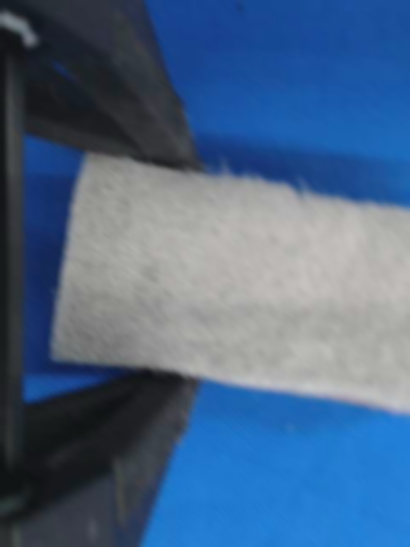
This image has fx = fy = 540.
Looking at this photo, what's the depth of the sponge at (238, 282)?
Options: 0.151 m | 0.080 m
0.151 m

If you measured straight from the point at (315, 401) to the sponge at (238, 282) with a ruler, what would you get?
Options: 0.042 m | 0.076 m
0.042 m

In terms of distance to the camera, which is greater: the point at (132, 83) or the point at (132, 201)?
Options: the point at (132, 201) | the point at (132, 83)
the point at (132, 201)

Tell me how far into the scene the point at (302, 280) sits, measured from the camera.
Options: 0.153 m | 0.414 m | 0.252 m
0.153 m

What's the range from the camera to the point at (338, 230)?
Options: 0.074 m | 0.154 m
0.154 m

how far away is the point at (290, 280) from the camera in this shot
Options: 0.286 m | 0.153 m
0.153 m

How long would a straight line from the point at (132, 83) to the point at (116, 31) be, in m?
0.011 m

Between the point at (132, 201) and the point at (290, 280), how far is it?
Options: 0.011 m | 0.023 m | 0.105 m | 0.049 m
0.049 m

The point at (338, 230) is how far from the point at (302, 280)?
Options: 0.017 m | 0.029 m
0.017 m

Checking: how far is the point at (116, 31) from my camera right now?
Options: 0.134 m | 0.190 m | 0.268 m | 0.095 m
0.095 m

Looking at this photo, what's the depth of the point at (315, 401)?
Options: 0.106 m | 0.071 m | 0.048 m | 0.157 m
0.157 m

